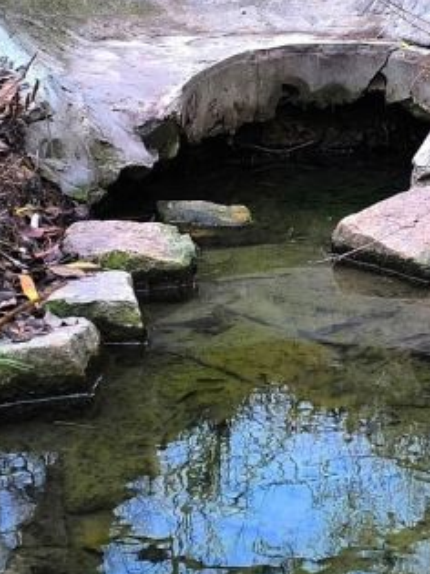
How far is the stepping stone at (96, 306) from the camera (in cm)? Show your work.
Edges: (43, 306), (140, 306)
Physical size ≈ 35.0 cm
Apparent size = 140 - 43 = 97 px
Focal length ≈ 1170 px
Distance = focal length * physical size / apparent size = 1170 * 35.0 / 97 = 422.2 cm
